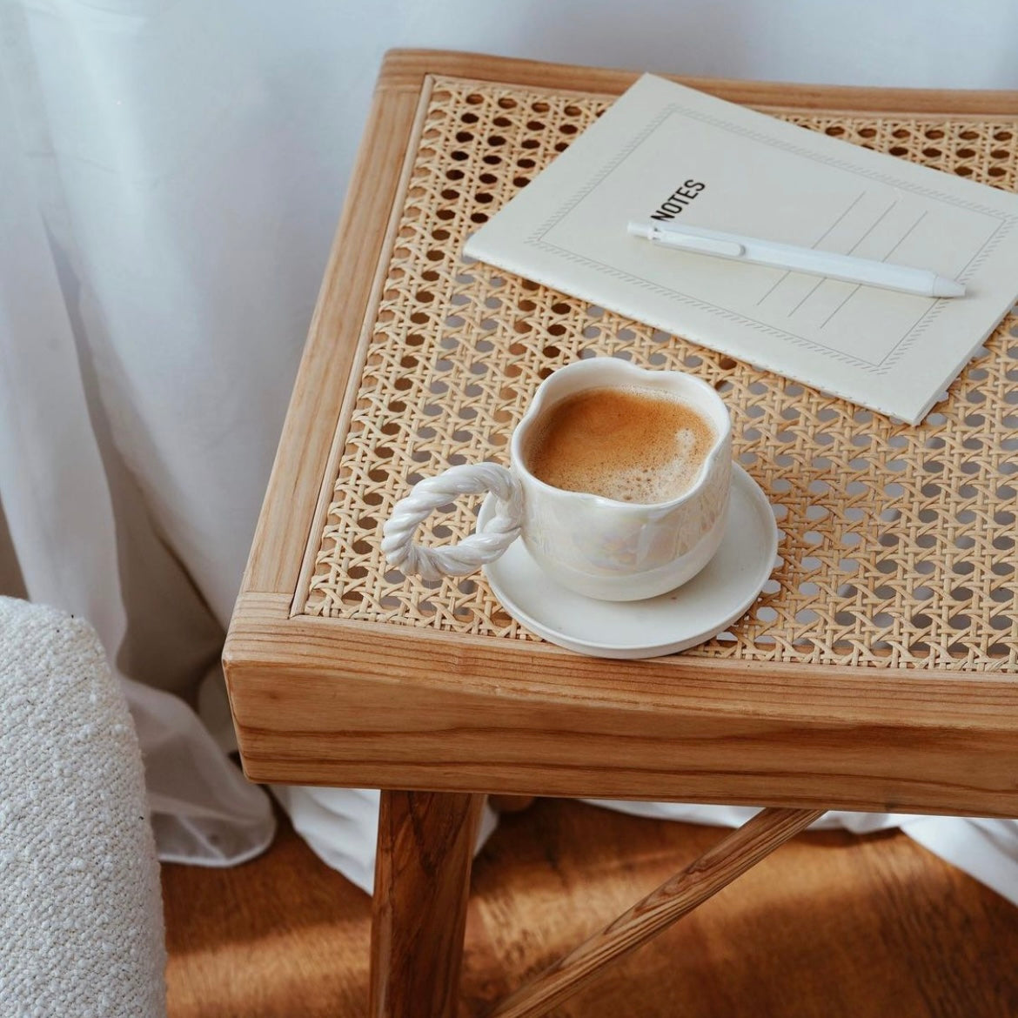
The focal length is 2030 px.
What's the pen clip's width in metres? Answer in JSON. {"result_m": 0.006}
will need to grip the white ceramic mug, how wide is it
Measure in metres. Answer in JSON. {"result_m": 0.085}
Would a 0.25 metres slot accommodate the white ceramic saucer widthwise? Answer in JSON. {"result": true}
Looking at the white pen, how wide is it in metres? Answer in JSON. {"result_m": 0.009}
Guess the length of the pen clip. Measure in metres. Answer in JSON. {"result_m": 0.042}
What is the longest dimension of the twisted rope mug handle in metres? Answer in JSON. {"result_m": 0.055}
What's your best estimate of how long the white pen is in metres? Answer in JSON. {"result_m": 0.147}
